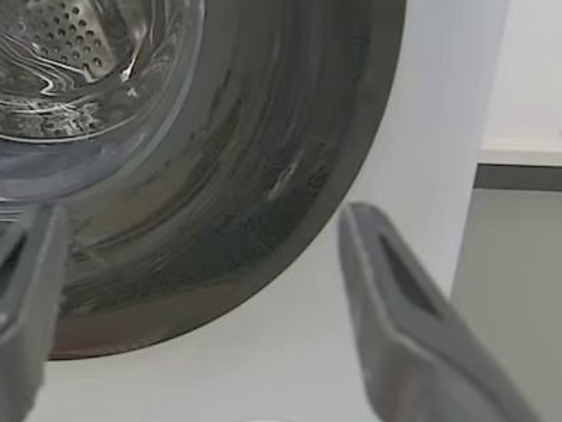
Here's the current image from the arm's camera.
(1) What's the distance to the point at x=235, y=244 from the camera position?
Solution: It's roughly 42.2 cm from the lens.
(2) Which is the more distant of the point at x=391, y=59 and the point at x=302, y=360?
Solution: The point at x=302, y=360, by depth.
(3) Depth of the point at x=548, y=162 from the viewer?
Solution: Roughly 110.9 cm from the viewpoint.
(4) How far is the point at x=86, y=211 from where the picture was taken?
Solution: Close to 44.1 cm.
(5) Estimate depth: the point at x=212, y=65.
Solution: Roughly 37.9 cm.
